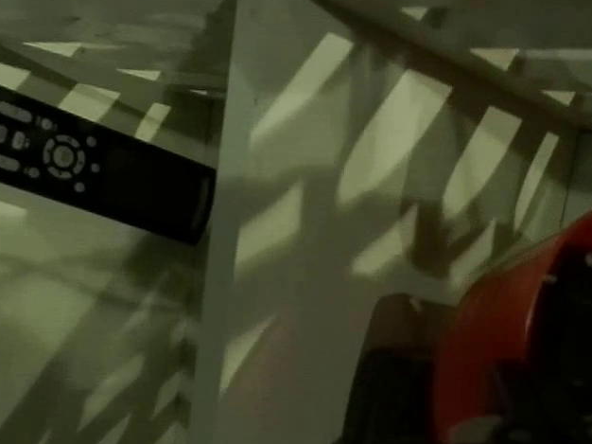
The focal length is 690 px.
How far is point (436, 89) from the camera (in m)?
0.252
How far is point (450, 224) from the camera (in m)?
0.282
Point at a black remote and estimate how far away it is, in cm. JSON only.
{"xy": [25, 148], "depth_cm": 41.2}
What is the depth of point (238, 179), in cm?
19.3
